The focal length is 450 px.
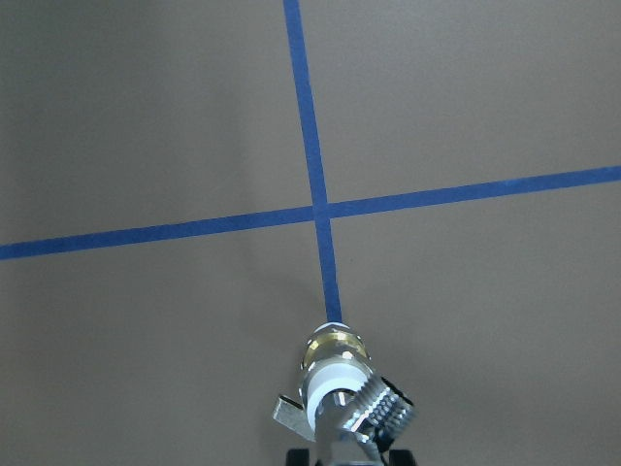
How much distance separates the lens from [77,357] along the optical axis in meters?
0.303

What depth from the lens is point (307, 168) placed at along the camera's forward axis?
0.972 ft

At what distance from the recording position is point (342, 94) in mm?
294

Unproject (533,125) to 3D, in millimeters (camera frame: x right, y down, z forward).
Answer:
(147, -70, 296)

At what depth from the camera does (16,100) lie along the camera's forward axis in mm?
293

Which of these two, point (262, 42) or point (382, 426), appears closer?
point (382, 426)

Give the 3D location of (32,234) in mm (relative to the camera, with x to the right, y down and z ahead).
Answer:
(-184, 1, 298)

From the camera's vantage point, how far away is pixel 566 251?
0.300 m

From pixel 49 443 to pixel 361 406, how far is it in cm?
25.7

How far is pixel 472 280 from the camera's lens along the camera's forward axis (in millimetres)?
301

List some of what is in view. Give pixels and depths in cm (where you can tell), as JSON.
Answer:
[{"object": "shiny ribbed silver pipe", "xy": [367, 416], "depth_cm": 15.7}, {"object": "PPR valve", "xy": [335, 354]}]

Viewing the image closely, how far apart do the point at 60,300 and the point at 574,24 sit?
385 millimetres

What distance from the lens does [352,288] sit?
30.1cm

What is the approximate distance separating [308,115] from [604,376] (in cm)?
26.7

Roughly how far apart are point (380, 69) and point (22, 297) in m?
0.282

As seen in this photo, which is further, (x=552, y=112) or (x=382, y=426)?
(x=552, y=112)

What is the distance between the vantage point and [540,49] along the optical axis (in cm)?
29.3
